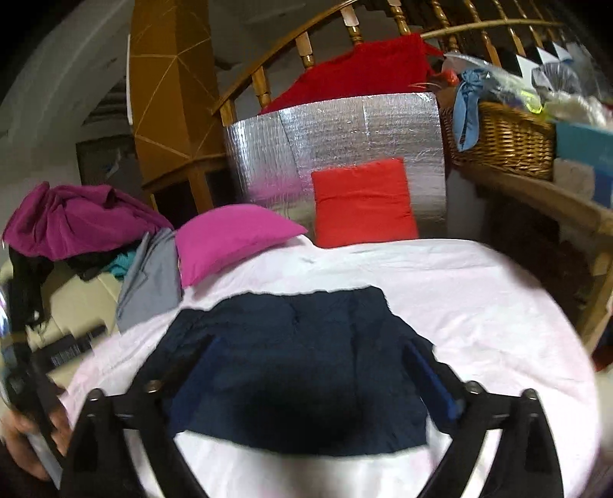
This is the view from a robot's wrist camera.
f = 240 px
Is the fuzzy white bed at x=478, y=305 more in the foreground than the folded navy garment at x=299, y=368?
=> No
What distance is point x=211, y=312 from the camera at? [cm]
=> Approx. 45.9 cm
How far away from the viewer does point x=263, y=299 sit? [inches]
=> Approx. 17.8 in
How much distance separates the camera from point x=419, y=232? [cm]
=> Approx. 102.5 cm
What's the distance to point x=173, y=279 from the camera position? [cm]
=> Approx. 70.7 cm
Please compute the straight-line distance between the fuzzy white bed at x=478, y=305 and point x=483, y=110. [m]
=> Approx. 0.546 m
